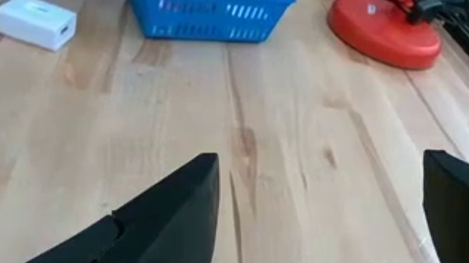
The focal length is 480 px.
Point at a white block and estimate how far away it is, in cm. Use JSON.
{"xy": [34, 21], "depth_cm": 36.7}
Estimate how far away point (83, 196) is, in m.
0.279
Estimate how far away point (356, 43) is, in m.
0.557
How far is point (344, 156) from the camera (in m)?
0.389
